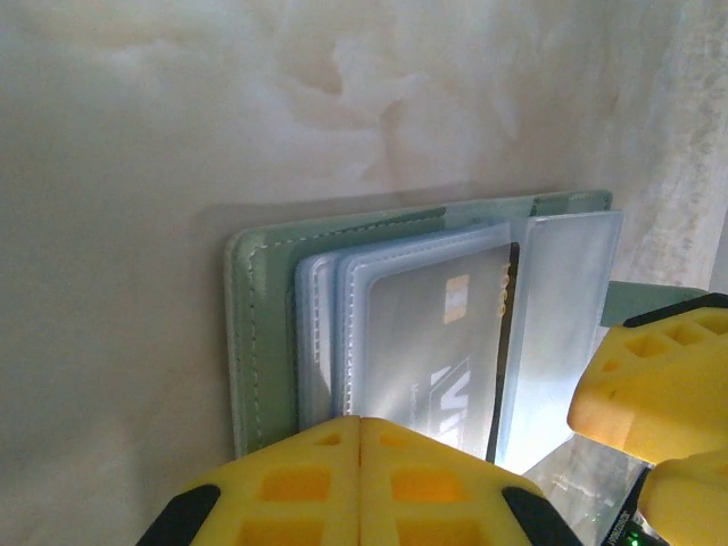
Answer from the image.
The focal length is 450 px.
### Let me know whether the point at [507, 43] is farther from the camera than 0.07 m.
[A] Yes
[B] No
A

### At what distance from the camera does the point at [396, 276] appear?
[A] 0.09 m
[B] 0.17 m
A

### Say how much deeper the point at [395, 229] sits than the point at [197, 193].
0.03 m.

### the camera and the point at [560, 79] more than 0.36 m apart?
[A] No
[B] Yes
A

